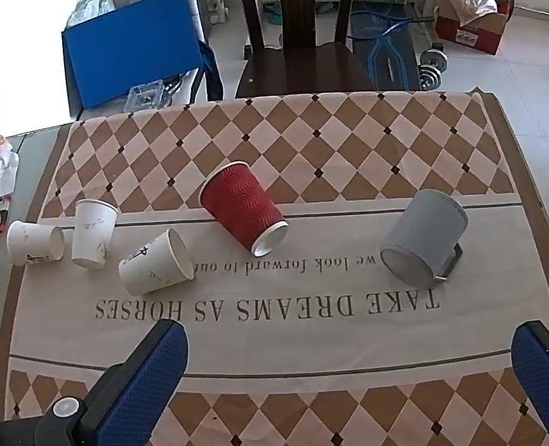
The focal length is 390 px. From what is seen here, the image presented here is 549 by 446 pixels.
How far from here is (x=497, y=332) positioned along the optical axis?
1.463 feet

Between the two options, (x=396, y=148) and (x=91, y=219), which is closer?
(x=91, y=219)

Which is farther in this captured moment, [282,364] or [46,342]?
[46,342]

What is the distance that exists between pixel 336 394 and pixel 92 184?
0.537 m

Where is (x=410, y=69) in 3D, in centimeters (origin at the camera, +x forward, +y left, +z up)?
(159.9, -59.6, 70.1)

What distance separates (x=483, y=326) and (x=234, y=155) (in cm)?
46.7

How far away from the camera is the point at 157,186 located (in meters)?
0.638

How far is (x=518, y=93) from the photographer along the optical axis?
1623 mm

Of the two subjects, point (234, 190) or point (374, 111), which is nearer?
point (234, 190)

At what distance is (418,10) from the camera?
76.27 inches

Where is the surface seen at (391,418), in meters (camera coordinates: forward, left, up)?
(0.417, -0.133, -0.239)

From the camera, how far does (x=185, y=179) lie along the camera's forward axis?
2.092 feet

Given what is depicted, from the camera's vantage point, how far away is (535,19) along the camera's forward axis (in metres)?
2.005

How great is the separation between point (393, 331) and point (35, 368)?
1.771ft

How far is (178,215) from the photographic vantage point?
0.604m

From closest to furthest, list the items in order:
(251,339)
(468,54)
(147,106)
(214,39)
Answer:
(251,339)
(147,106)
(468,54)
(214,39)

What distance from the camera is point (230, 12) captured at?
2.245 meters

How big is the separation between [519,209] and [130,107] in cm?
111.8

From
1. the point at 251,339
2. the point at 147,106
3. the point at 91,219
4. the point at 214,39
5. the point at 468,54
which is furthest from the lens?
the point at 214,39

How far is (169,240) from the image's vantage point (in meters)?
0.500

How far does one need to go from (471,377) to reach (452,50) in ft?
6.431

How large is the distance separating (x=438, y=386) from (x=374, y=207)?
27.4 cm

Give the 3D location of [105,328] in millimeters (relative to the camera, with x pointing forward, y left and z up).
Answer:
(523, 253, -153)
